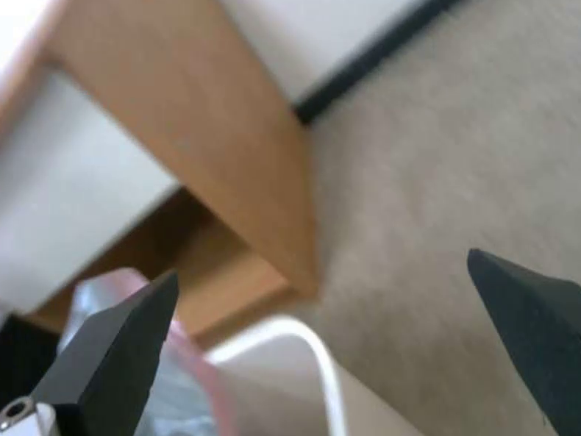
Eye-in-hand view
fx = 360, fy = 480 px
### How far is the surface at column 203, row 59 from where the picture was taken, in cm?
~53 cm

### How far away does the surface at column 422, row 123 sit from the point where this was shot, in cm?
~61 cm

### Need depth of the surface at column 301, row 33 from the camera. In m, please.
~0.68 m

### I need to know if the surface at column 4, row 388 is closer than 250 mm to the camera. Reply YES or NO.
NO

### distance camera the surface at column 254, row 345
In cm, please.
~29 cm

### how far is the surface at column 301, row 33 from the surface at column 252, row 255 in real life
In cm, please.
~33 cm

